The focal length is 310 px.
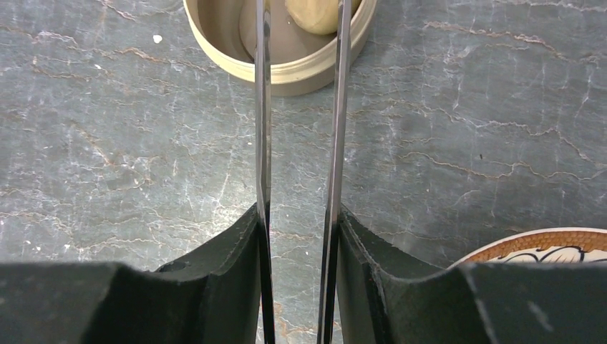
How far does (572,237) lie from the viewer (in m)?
0.162

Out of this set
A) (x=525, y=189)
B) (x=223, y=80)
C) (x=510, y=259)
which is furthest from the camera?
(x=223, y=80)

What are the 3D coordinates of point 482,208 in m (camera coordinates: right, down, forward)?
(0.118, 0.023, 0.200)

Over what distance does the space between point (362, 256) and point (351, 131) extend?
14.3cm

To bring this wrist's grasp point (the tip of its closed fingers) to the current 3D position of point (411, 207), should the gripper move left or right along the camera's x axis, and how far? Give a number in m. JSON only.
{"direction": "right", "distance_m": 0.075}

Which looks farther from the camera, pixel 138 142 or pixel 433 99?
pixel 138 142

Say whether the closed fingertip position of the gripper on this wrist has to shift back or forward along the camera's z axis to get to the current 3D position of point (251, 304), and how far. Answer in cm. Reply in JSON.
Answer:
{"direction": "back", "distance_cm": 5.2}

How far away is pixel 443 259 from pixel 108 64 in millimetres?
289

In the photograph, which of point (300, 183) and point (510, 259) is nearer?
point (510, 259)

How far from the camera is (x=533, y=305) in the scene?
0.032 m

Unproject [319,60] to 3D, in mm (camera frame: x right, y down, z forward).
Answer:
(10, -62, 172)

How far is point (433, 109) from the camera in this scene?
20.7 centimetres

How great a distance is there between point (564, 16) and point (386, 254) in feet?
0.726

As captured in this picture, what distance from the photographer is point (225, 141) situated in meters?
0.228

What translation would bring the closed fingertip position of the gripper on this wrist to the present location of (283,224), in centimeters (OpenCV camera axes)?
(-1.2, 2.0, 7.0)

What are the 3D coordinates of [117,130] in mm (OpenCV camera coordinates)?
(-145, -34, 241)

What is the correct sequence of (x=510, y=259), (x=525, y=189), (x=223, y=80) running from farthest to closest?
(x=223, y=80) > (x=525, y=189) > (x=510, y=259)

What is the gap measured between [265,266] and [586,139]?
0.214m

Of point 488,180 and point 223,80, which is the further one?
point 223,80

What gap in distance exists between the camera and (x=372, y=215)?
21.0 cm

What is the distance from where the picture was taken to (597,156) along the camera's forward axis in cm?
19.2

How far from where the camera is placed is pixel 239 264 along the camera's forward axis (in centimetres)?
8.0

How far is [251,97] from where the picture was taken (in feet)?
0.742

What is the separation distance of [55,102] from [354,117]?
0.242m

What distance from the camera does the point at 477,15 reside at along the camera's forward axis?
0.674ft

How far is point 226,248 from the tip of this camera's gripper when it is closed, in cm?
6.3
